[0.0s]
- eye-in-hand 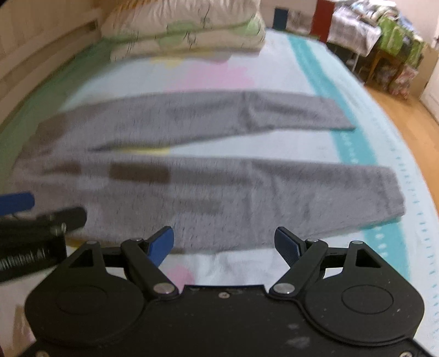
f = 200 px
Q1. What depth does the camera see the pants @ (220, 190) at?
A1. 34.1 centimetres.

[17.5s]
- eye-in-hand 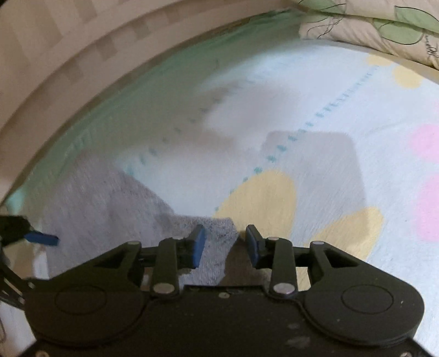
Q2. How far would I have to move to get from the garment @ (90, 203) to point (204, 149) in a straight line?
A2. 19.6 centimetres.

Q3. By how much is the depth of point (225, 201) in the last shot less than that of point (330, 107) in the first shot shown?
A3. 27.1 centimetres.

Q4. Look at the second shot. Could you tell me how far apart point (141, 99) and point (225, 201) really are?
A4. 45.4 centimetres.

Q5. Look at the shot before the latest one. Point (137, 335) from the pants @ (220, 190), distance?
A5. 30.6 centimetres.

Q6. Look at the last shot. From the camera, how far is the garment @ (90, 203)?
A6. 26.5 centimetres.

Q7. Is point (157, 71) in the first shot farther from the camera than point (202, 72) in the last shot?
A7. Yes.

